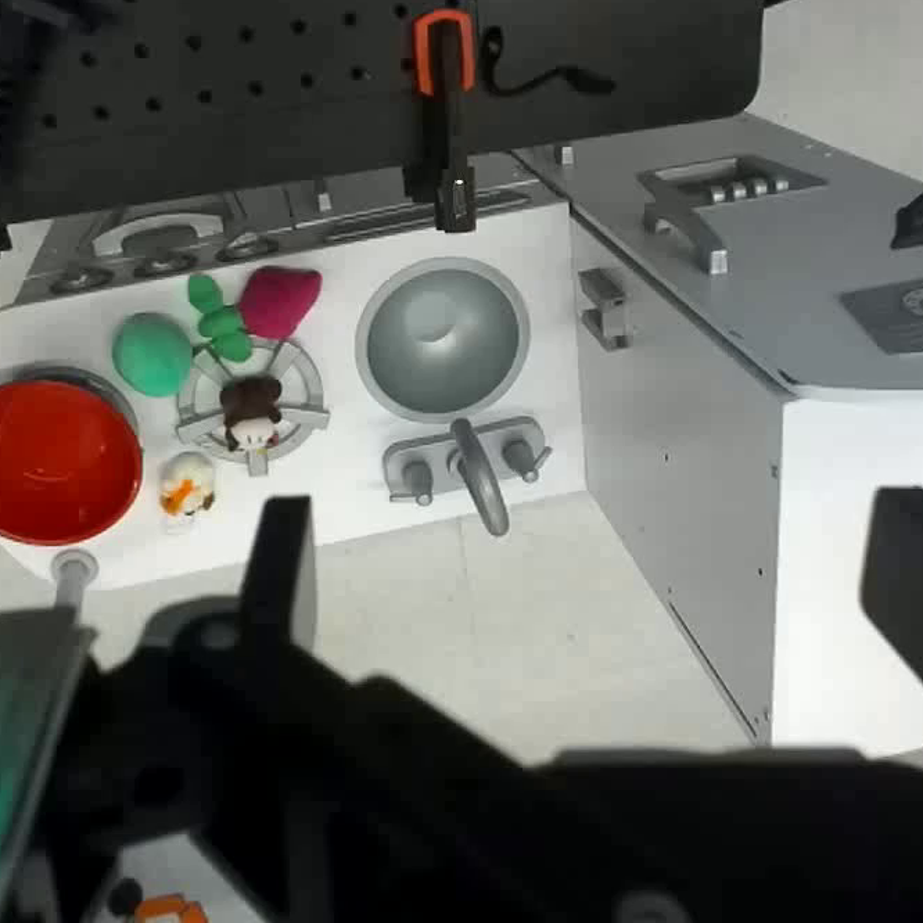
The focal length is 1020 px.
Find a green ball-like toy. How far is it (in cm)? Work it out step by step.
Position in the image: (150, 349)
Edge pixels: (118, 333), (186, 374)
Size in pixels = √((186 − 118)² + (374 − 333)²) = 79 px
Physical size ≈ 6.5 cm
Distance = focal length × physical size / size in pixels = 1020 × 6.5 / 79 = 83.9 cm
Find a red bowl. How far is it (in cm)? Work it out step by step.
Position in the image: (39, 442)
Edge pixels: (42, 381), (42, 545)
Size in pixels = 545 − 381 = 164 px
Physical size ≈ 15.0 cm
Distance = focal length × physical size / size in pixels = 1020 × 15.0 / 164 = 93.3 cm
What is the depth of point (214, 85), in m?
0.53
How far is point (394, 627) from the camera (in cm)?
159.5
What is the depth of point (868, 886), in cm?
8.3
